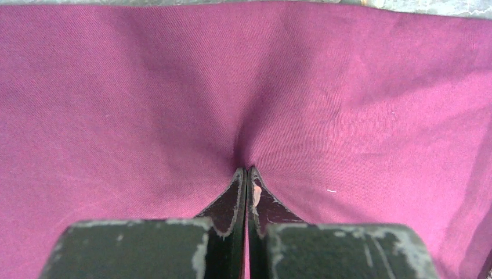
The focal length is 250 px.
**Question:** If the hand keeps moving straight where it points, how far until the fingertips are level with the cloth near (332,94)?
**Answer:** Around 2.8cm to go.

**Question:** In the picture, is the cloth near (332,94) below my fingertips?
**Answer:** No.

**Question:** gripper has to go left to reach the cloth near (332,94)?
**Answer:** No.

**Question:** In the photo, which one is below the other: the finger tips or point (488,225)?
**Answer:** In the photo, point (488,225) is below the finger tips.

